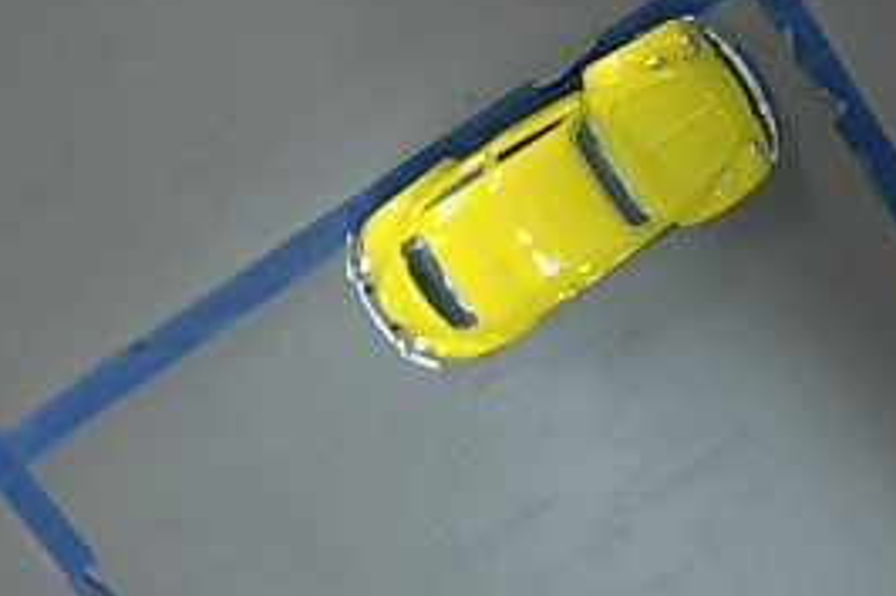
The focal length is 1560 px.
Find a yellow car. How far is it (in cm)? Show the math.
Pixel: (661, 139)
Opposite edges: (370, 313), (755, 77)
Apparent size = √((755 − 370)² + (313 − 77)²) = 452 px
Real size ≈ 11.5 cm
Depth = focal length × real size / apparent size = 1560 × 11.5 / 452 = 39.7 cm
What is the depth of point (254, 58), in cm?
40.1
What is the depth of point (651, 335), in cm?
41.7
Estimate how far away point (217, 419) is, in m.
0.419
